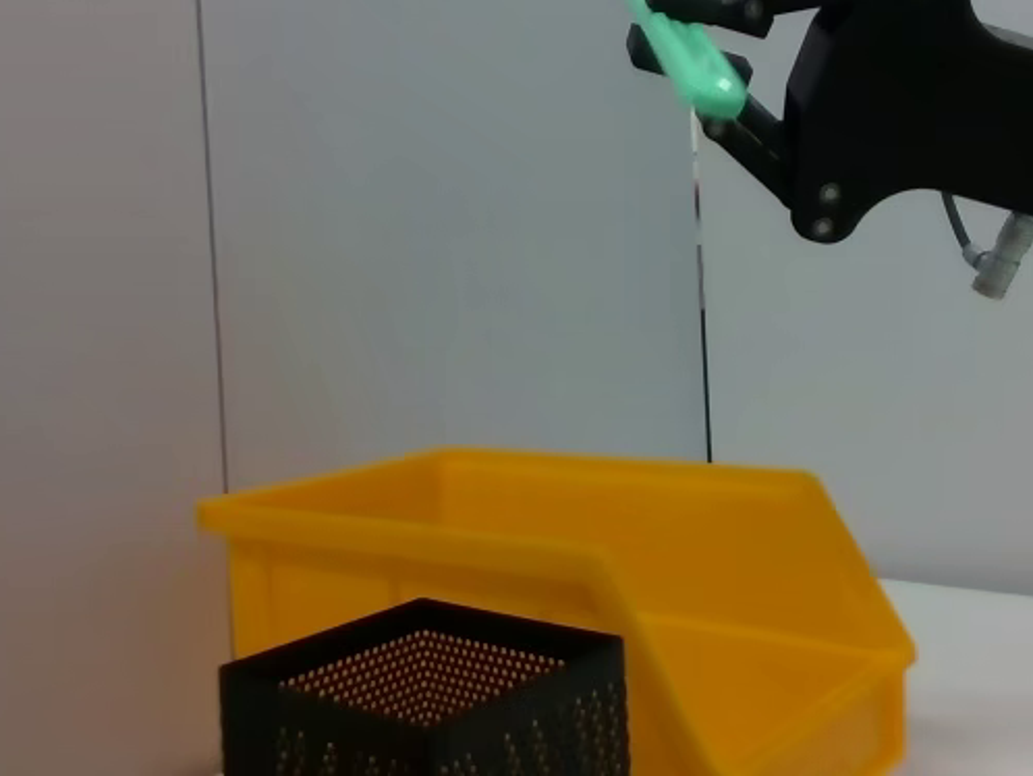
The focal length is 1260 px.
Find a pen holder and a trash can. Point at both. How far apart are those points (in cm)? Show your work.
Pen holder: pixel (426, 696), depth ≈ 34.8 cm
Trash can: pixel (556, 569), depth ≈ 36.5 cm
Offset across the image ≈ 4.7 cm
Depth offset = 36.5 - 34.8 = 1.7 cm
Distance = √(offset across the image² + depth offset²) = √(4.7² + 1.7²) = 5.0 cm
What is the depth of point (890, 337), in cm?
78.9
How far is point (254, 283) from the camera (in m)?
0.56
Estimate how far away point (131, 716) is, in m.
0.50
